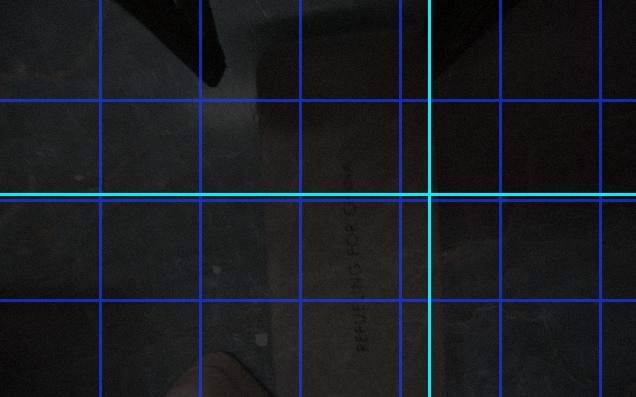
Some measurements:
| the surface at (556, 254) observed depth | 110 millimetres. |
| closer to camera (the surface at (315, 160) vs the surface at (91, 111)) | The surface at (315, 160). |
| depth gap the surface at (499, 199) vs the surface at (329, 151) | 28 millimetres. |
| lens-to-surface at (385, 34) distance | 80 millimetres. |
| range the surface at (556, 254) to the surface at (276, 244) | 136 millimetres. |
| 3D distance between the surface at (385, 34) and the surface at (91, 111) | 162 millimetres. |
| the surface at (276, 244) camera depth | 85 millimetres. |
